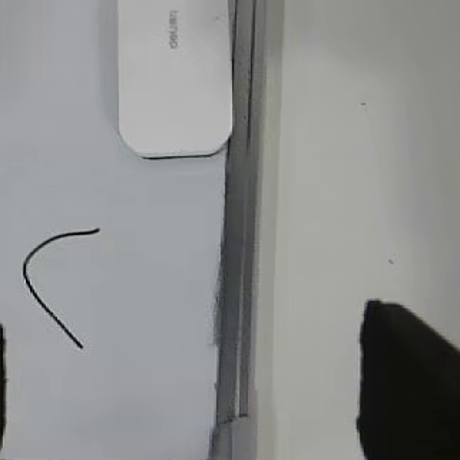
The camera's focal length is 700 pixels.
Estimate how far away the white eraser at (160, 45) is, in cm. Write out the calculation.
Physical size ≈ 6.0 cm
Edges: (119, 47), (229, 44)
Size in pixels = √((229 - 119)² + (47 - 44)²) = 110 px
Distance from the camera = focal length · physical size / size in pixels = 700 · 6.0 / 110 = 38.2 cm
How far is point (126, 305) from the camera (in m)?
0.376
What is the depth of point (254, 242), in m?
0.390
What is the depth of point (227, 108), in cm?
37.1
